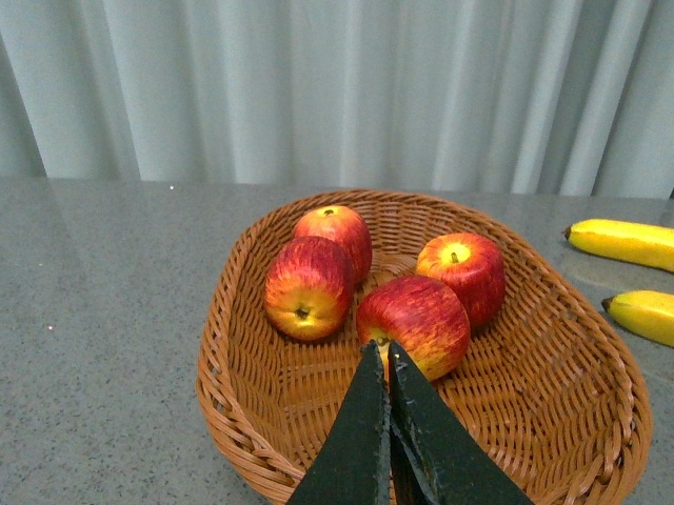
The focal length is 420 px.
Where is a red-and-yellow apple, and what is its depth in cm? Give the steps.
Pixel: (310, 276)
Endpoints: (309, 237), (309, 340)
Apparent size = 340 - 237 = 103 px
Real size ≈ 7.4 cm
Depth = focal length · real size / apparent size = 420 · 7.4 / 103 = 30.2 cm
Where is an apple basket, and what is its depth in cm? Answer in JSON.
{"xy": [546, 389], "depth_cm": 25.6}
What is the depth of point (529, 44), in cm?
54.9
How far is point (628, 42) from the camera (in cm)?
52.2
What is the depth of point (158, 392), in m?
0.280
